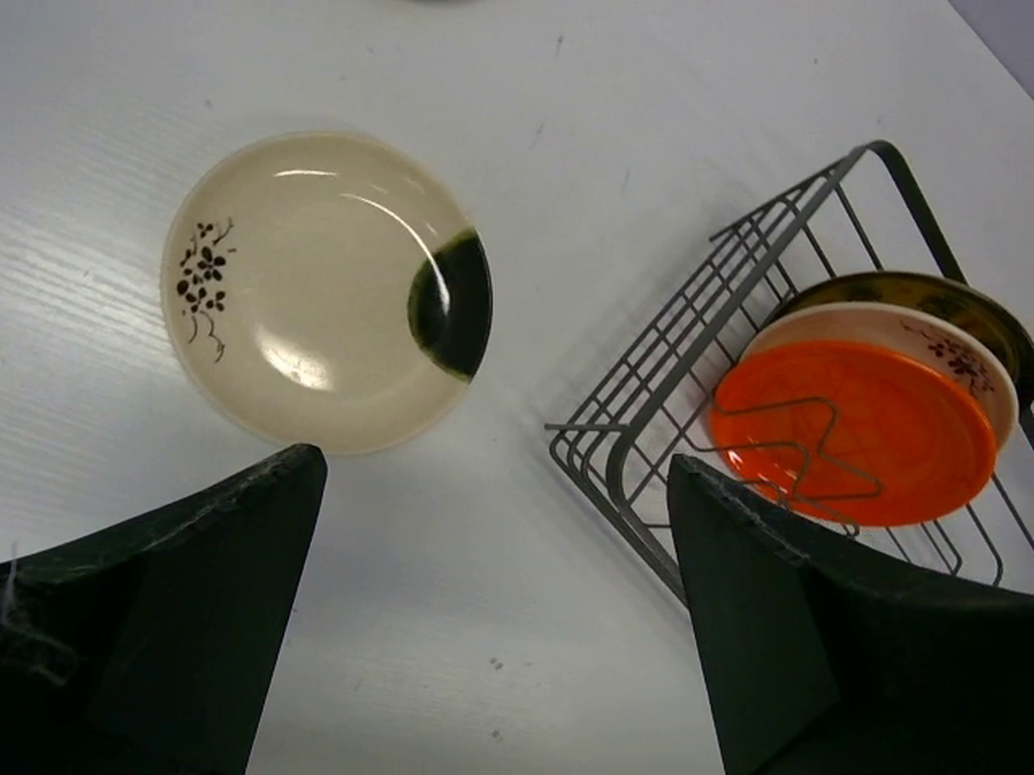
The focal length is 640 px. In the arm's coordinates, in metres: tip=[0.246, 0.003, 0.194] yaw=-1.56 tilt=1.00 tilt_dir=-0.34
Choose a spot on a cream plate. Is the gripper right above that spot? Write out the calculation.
Cream plate: at (328, 289)
Going straight down, the gripper lands at: (331, 436)
Offset right in the image: about -0.002 m
Offset up in the image: about 0.071 m
Image right, in the arm's axes = (cos(yaw), sin(yaw)) = (cos(-1.56), sin(-1.56)) = (0.011, -1.000)
Image up, in the arm's axes = (-sin(yaw), cos(yaw)) = (1.000, 0.011)
Move = offset right * image right + offset up * image up = -0.002 * (0.011, -1.000) + 0.071 * (1.000, 0.011) = (0.071, 0.003) m
New position = tip + move = (0.246, 0.003) + (0.071, 0.003) = (0.317, 0.006) m
Distance to move = sqrt(0.071^2 + 0.003^2) = 0.071 m
Lined up (within 0.02 m)? 0.071 >= 0.02, so no
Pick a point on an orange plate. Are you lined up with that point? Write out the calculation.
Orange plate: at (910, 428)
Going straight down, the gripper lands at: (331, 436)
Offset right in the image: about 0.281 m
Offset up in the image: about 0.005 m
Image right, in the arm's axes = (cos(yaw), sin(yaw)) = (cos(-1.56), sin(-1.56)) = (0.011, -1.000)
Image up, in the arm's axes = (-sin(yaw), cos(yaw)) = (1.000, 0.011)
Move = offset right * image right + offset up * image up = 0.281 * (0.011, -1.000) + 0.005 * (1.000, 0.011) = (0.008, -0.281) m
New position = tip + move = (0.246, 0.003) + (0.008, -0.281) = (0.254, -0.278) m
Distance to move = sqrt(0.008^2 + (-0.281)^2) = 0.281 m
Lined up (within 0.02 m)? 0.281 >= 0.02, so no
